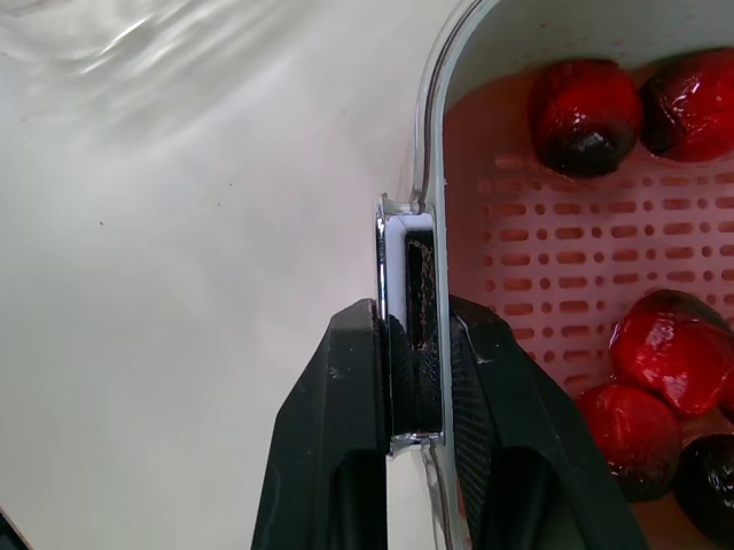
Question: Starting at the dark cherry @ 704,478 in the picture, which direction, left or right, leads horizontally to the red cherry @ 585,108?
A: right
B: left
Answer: B

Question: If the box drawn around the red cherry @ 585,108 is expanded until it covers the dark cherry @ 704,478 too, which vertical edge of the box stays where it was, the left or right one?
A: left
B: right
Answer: A

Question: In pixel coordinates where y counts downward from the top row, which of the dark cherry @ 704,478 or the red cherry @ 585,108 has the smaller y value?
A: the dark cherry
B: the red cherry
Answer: B

